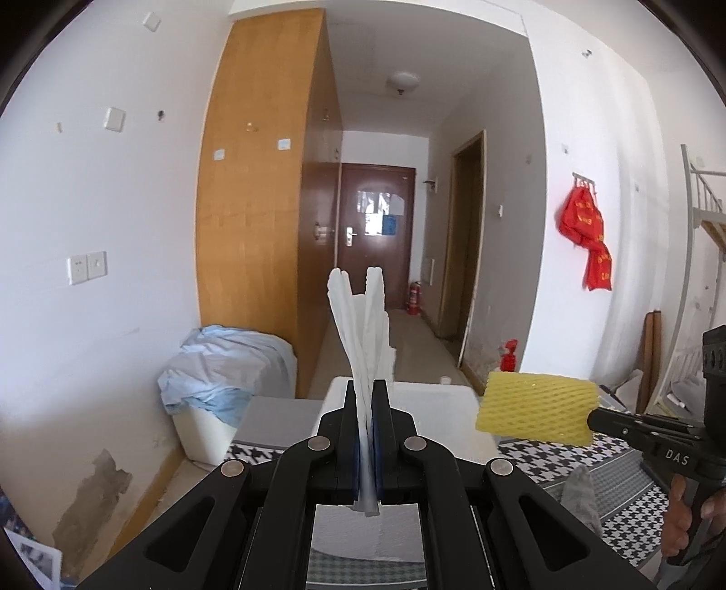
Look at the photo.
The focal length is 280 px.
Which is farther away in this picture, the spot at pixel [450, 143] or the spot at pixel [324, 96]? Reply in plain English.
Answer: Between the spot at pixel [450, 143] and the spot at pixel [324, 96], the more distant from the lens is the spot at pixel [450, 143].
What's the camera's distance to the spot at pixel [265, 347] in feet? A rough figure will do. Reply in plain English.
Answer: In camera coordinates, the spot at pixel [265, 347] has a depth of 4 feet.
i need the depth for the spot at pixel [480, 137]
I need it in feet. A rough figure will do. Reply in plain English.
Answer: The z-distance from the camera to the spot at pixel [480, 137] is 6 feet.
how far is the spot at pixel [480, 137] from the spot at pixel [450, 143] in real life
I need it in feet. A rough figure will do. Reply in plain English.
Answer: Measured point to point, the spot at pixel [450, 143] and the spot at pixel [480, 137] are 3 feet apart.
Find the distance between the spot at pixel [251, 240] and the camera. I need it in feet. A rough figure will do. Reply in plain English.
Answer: The distance between the camera and the spot at pixel [251, 240] comes out to 4 feet.
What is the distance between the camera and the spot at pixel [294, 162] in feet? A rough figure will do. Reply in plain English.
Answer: From the lens, the spot at pixel [294, 162] is about 4 feet away.
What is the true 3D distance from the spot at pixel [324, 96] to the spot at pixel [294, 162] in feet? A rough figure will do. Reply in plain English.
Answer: The spot at pixel [324, 96] and the spot at pixel [294, 162] sit about 3 feet from each other.
